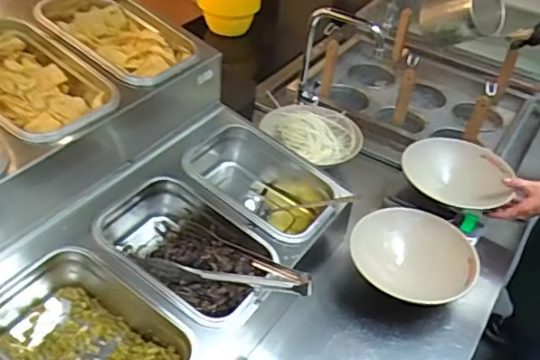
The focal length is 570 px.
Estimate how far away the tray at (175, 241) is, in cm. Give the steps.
Opposite edges: (128, 196), (258, 306)
Physical span: about 24.1 cm
Span in pixels = sqrt((258 - 128)^2 + (306 - 196)^2) = 170 px
Distance = focal length * physical span / span in pixels = 570 * 24.1 / 170 = 80.8 cm
